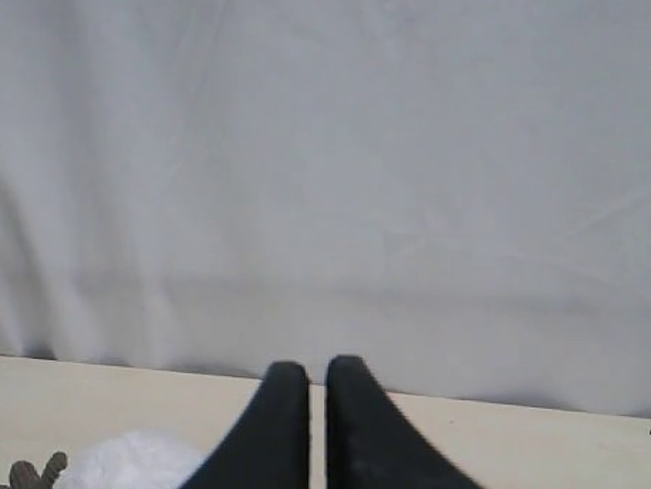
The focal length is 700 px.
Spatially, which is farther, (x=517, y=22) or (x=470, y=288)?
(x=470, y=288)

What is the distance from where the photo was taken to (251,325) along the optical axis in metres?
0.797

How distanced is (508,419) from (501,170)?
0.257 metres

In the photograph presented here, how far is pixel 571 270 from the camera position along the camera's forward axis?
699 mm

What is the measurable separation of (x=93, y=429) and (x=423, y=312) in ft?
1.203

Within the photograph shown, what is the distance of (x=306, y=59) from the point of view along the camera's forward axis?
0.663 meters

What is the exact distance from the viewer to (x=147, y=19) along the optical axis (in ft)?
2.212

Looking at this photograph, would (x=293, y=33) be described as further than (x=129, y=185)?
No

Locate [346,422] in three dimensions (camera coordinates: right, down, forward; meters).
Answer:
(0.003, 0.023, 0.092)

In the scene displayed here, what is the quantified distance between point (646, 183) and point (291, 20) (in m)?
0.352

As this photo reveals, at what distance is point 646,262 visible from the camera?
68.1 centimetres

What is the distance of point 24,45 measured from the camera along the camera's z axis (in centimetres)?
70.5

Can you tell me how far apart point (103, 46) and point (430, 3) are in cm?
32.0

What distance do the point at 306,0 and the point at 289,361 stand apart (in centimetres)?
39.1

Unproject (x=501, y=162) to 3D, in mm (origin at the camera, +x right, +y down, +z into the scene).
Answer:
(164, -77, 669)

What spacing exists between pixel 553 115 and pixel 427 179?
12.5cm

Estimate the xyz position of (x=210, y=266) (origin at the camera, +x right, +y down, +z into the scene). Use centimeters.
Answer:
(-12.8, 2.5, 77.6)

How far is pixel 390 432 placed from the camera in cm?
8.9

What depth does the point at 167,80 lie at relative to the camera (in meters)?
0.696

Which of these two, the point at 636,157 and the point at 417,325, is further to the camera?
the point at 417,325

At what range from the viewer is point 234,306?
0.792m
